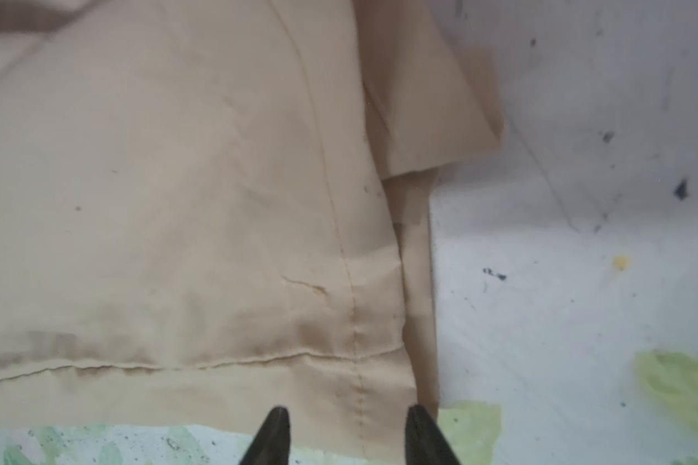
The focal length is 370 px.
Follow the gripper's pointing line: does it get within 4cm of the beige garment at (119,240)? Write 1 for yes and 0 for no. 0
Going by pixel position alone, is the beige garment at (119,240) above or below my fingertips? above
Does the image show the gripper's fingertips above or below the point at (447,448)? above
